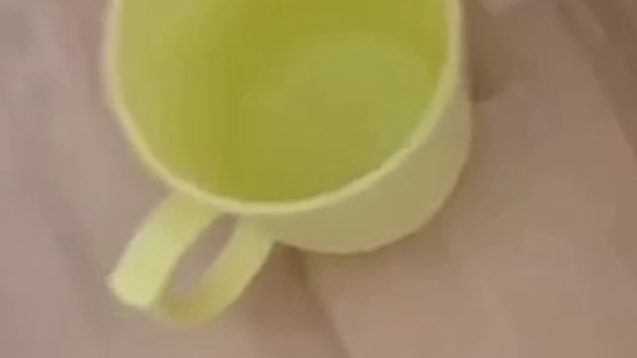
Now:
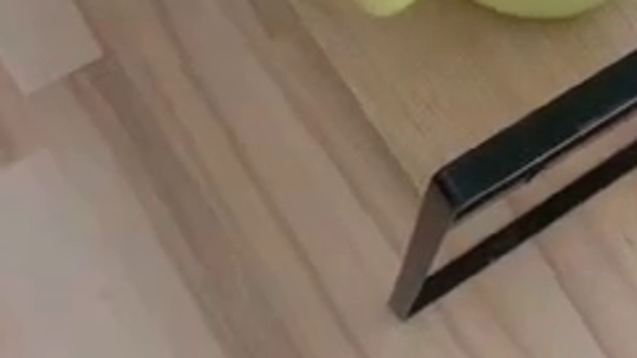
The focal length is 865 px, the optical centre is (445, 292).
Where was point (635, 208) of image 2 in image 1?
out of view
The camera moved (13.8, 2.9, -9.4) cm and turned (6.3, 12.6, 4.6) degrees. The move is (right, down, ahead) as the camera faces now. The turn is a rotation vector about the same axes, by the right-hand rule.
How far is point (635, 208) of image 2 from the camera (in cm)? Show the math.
Same point in image 1: out of view, so can't triangulate
Depth ≈ 42.2 cm
